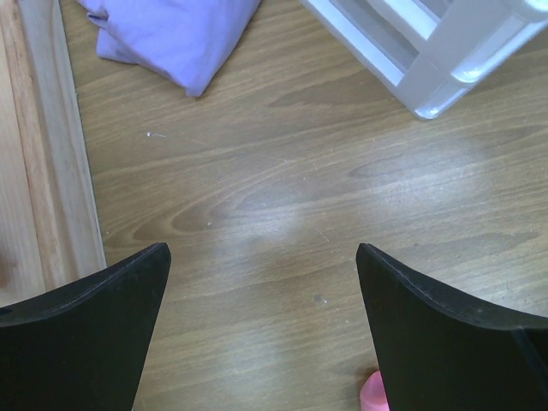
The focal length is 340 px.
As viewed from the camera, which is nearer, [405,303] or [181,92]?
[405,303]

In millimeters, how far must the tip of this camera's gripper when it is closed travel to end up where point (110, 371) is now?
72

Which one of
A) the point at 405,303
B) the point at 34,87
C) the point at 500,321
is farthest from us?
the point at 34,87

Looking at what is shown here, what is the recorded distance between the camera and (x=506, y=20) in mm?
141

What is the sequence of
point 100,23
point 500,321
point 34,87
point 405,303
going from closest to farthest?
point 500,321, point 405,303, point 34,87, point 100,23

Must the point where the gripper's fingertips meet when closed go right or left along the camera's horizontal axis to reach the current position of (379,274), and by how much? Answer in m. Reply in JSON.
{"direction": "right", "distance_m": 0.043}

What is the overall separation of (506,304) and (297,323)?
163mm

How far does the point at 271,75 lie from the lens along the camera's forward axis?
282 millimetres

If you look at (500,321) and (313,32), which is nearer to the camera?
(500,321)

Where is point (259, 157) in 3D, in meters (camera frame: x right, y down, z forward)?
(-0.014, -0.043, 0.279)

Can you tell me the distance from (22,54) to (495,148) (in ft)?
1.205

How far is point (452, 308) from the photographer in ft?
0.253

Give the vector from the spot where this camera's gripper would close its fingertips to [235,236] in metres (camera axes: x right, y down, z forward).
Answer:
(-0.028, 0.004, 0.128)

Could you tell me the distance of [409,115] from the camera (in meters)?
0.270

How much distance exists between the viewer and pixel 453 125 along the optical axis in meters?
0.267

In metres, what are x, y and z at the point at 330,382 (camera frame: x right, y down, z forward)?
(0.043, 0.137, 0.265)

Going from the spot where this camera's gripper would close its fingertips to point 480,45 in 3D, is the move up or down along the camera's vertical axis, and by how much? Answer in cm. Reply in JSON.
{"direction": "up", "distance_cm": 9.9}

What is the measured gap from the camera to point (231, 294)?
275mm

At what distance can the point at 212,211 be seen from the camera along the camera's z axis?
0.919ft

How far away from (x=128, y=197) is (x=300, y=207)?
0.147 meters

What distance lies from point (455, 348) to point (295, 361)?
22.2cm

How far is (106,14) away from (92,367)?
27.5cm

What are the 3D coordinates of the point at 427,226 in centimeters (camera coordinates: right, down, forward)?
(12.0, 1.3, 26.5)

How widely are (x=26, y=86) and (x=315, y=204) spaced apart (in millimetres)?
233

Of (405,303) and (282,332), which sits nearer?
(405,303)

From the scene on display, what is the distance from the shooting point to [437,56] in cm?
18.9

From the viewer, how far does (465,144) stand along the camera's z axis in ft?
0.871
